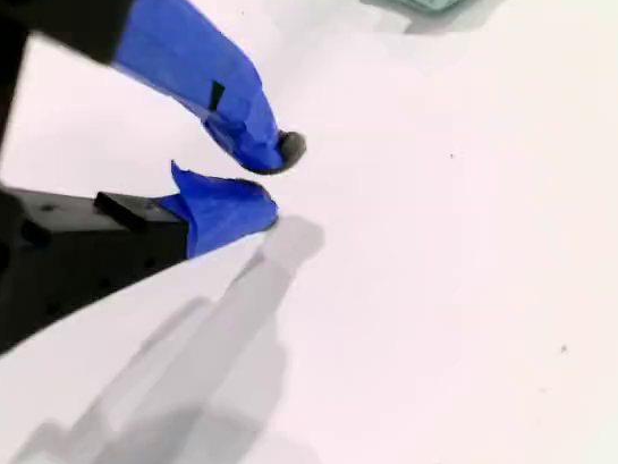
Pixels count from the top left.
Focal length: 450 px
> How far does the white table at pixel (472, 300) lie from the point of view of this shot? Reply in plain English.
Roughly 118 mm.
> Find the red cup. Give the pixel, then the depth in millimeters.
The camera can't see the red cup from here.
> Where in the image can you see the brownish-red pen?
This photo doesn't show any brownish-red pen.
